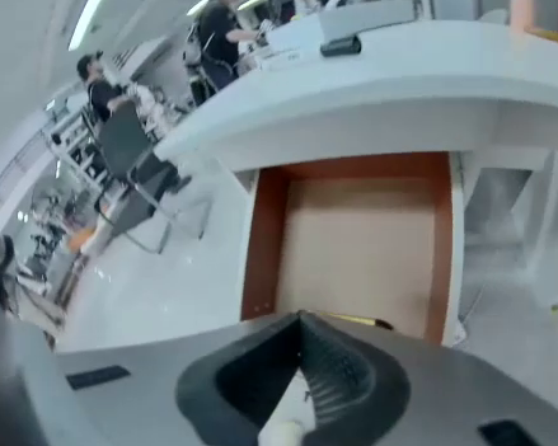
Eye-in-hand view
**Question:** Estimate the camera's range to the drawer located at <359, 231>. Use mm. A rough figure will do.
**Answer:** 309 millimeters or so.

**Question:** Estimate the camera's range to the point at <394, 289>. Use mm. A rough figure will do.
**Answer:** 264 millimeters or so.

**Question:** Estimate the camera's range to the point at <168, 299>. Use mm. A rough figure will do.
**Answer:** 1240 millimeters or so.

**Question:** Estimate the camera's range to the point at <202, 214>. Use mm. A rough figure will do.
**Answer:** 1556 millimeters or so.

**Question:** Estimate the camera's range to the point at <473, 202>. Use mm. A rough figure will do.
**Answer:** 652 millimeters or so.

**Question:** Estimate the camera's range to the point at <381, 177>. Use mm. A rough figure will do.
**Answer:** 302 millimeters or so.

**Question:** Estimate the distance from the camera to the point at <376, 245>. Use mm. A rough figure will do.
**Answer:** Approximately 290 millimeters.

**Question:** Let me check the distance from the point at <394, 289> to the drawer located at <359, 231>. Use mm. A rough figure will do.
**Answer:** Around 111 millimeters.

